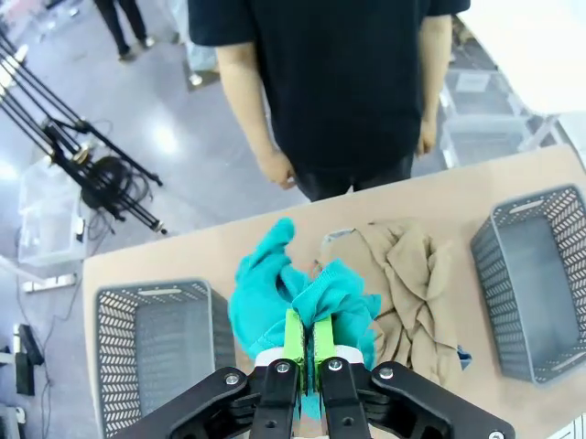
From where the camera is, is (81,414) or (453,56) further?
(453,56)

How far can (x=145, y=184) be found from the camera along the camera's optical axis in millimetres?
1794

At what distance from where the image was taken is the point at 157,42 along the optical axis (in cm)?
232.9

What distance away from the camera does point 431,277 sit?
0.42 meters

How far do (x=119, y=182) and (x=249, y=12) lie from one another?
1.74m

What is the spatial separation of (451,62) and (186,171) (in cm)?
178.4

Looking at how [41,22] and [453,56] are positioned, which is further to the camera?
[41,22]

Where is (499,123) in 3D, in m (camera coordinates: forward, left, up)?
(1.502, -1.120, 0.524)

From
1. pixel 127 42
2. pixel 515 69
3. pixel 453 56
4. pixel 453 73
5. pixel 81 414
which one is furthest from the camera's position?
pixel 127 42

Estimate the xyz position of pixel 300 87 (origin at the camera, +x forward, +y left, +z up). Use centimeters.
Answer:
(51.1, -1.3, 21.7)

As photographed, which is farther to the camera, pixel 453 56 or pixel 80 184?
pixel 453 56

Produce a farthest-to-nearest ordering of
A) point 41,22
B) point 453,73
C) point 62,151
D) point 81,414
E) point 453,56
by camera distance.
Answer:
1. point 41,22
2. point 453,56
3. point 453,73
4. point 81,414
5. point 62,151

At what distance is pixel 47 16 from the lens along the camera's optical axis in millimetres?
3342

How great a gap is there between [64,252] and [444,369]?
1877 millimetres

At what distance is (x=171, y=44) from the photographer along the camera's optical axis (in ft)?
7.48

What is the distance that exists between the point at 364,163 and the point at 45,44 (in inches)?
178.54

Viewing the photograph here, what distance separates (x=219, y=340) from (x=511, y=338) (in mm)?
459

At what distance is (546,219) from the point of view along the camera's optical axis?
53.9 centimetres

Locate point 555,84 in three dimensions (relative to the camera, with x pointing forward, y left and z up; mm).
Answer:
(676, -755, 391)

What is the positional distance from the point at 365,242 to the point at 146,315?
43.7cm

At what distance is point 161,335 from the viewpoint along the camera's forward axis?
1.877 ft

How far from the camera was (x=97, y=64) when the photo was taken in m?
2.40

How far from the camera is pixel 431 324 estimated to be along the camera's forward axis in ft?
1.37
